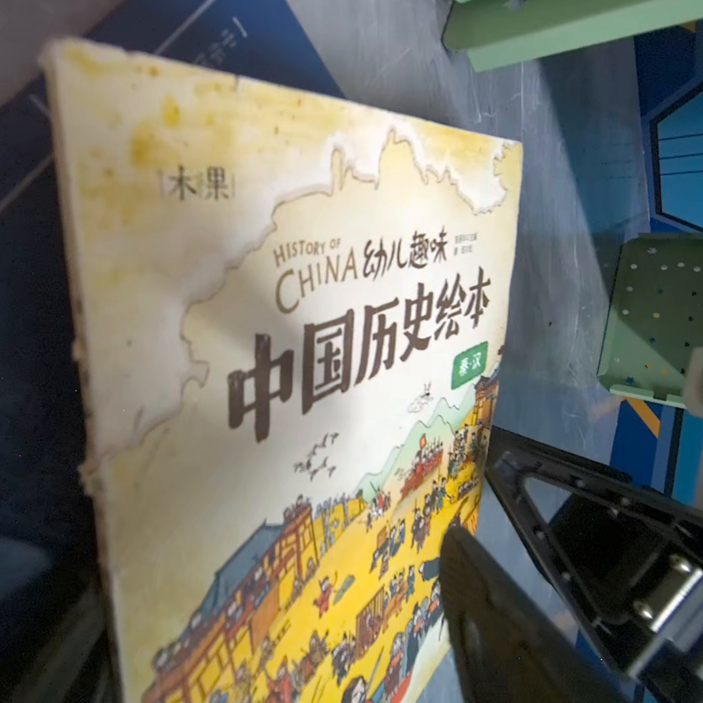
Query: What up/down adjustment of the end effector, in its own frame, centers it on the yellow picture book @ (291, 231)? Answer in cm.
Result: 5.8 up
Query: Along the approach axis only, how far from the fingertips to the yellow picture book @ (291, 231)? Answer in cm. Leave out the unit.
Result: 2.9
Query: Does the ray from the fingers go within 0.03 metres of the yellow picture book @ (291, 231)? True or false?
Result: False.
